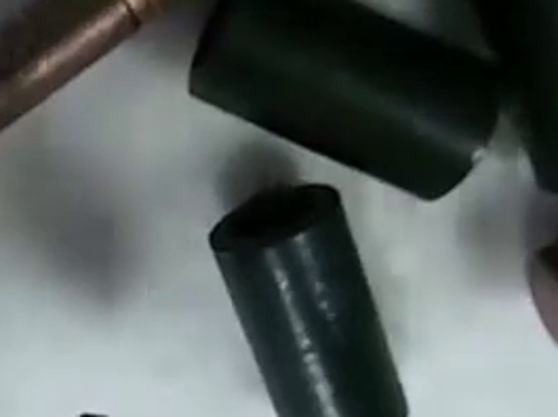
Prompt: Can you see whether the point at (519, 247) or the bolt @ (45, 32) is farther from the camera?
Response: the point at (519, 247)

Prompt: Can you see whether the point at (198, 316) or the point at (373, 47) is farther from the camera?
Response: the point at (198, 316)

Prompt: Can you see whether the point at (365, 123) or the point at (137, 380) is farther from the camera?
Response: the point at (137, 380)

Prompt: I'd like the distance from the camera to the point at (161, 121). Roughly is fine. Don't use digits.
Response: thirteen centimetres

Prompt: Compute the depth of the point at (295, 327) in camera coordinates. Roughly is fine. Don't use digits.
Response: twelve centimetres

